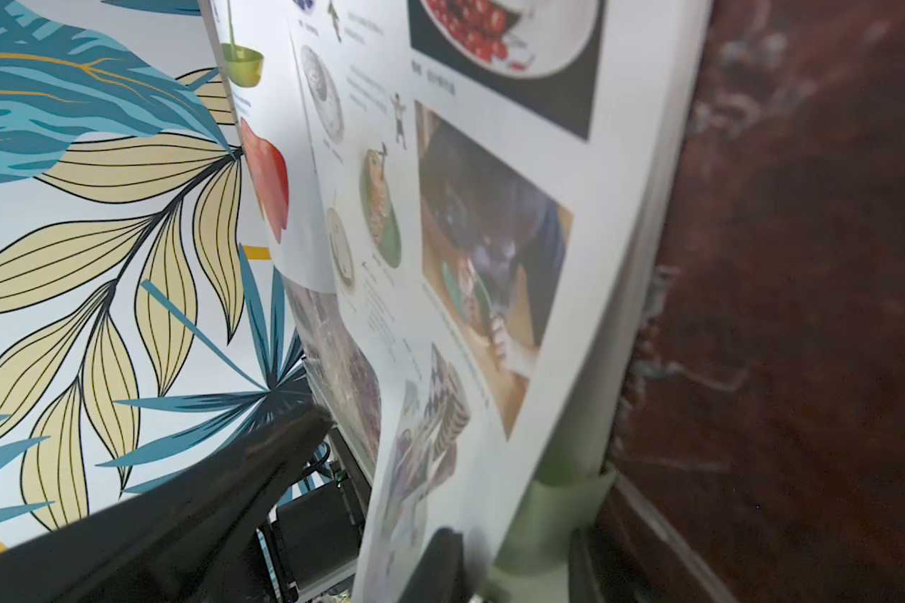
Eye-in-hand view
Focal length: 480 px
Compute the lateral displacement of the note located at (547,510) from the center of the fingertips. Answer in cm. Positive means right.
+0.5

What's the end-effector-frame vertical offset between the gripper's line and the note located at (547,510) in cm? Positive means down.
-1.5

